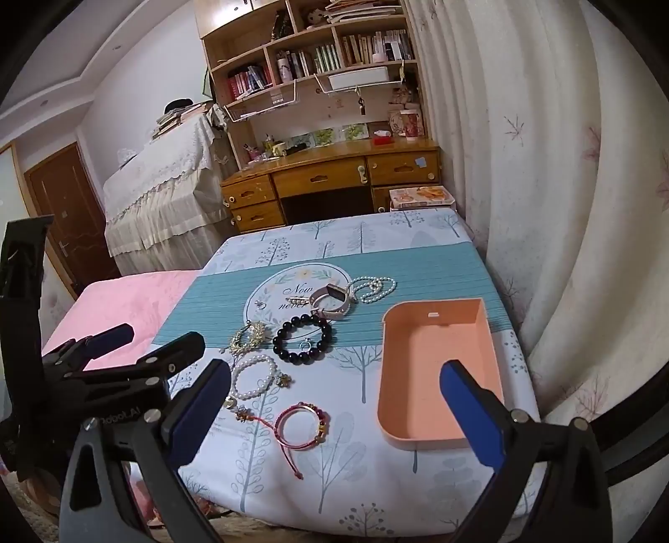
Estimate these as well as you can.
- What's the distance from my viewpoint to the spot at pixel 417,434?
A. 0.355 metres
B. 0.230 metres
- B. 0.230 metres
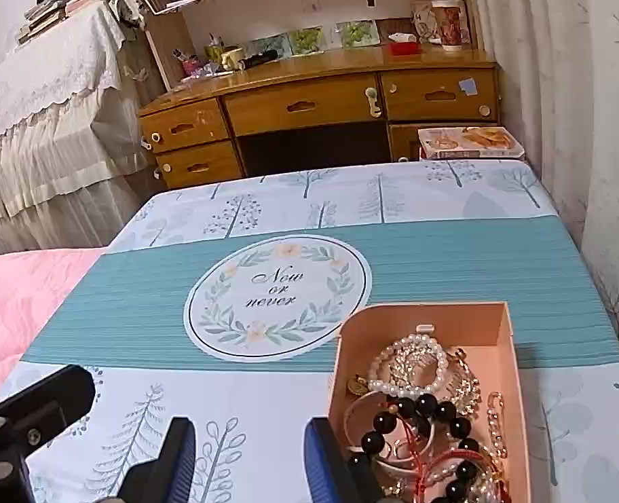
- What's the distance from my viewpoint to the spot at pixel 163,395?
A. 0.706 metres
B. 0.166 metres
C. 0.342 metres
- C. 0.342 metres
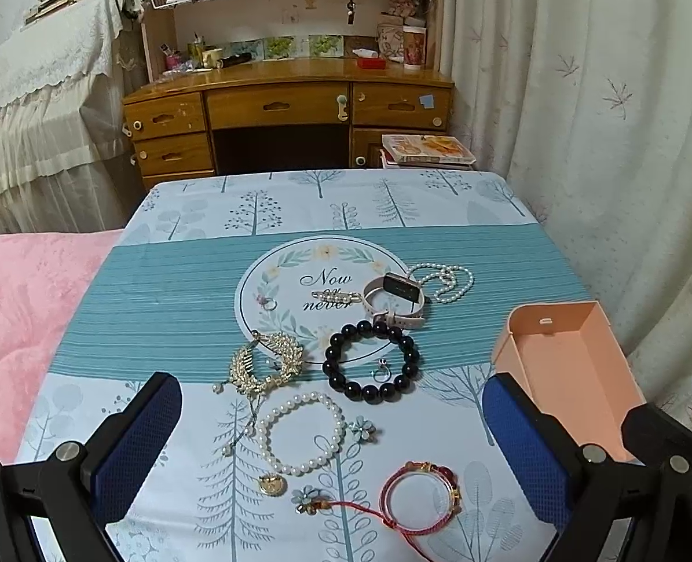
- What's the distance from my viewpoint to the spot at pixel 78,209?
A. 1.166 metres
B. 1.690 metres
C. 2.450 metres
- A. 1.166 metres
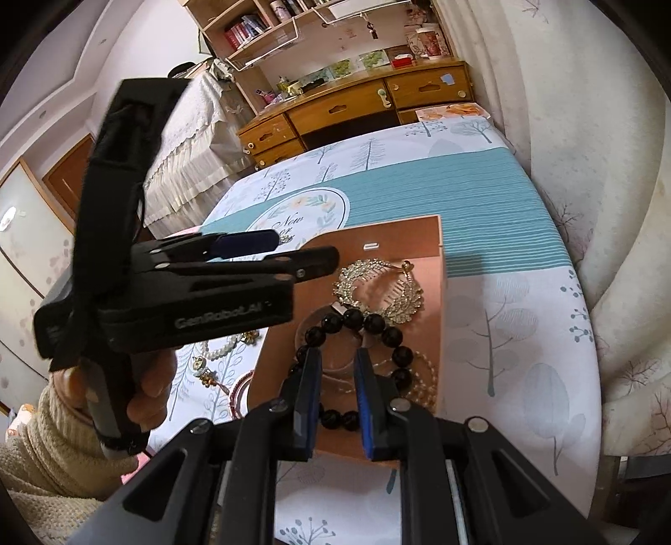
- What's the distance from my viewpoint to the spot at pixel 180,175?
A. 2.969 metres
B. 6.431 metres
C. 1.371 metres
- C. 1.371 metres
